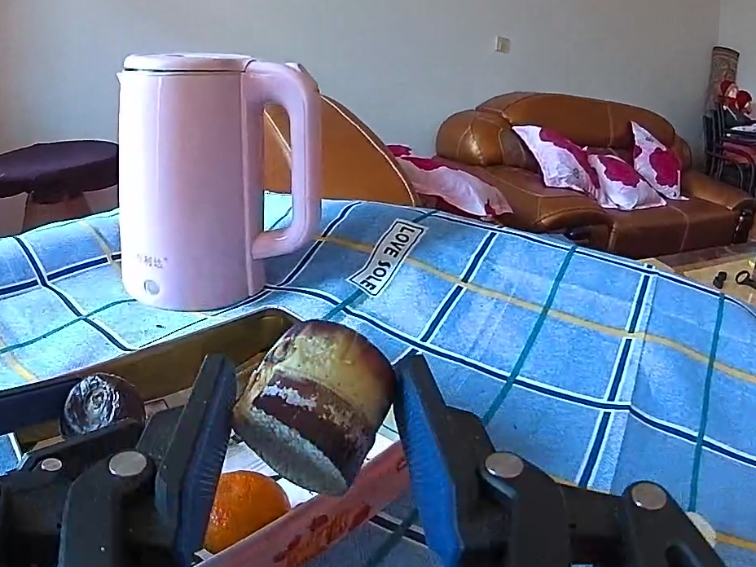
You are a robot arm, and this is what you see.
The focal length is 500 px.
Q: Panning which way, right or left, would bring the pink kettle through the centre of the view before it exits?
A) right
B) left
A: B
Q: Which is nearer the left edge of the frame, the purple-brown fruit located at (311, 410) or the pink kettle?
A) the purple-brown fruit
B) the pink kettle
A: B
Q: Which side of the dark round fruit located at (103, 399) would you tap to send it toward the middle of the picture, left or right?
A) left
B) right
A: A
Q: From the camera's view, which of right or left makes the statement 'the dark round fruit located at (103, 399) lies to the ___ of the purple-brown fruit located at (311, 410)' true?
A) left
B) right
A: A
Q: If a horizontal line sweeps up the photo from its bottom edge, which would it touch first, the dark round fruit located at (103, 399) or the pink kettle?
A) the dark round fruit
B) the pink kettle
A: A
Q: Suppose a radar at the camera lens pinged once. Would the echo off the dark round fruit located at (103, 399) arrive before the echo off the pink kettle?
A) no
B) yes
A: B
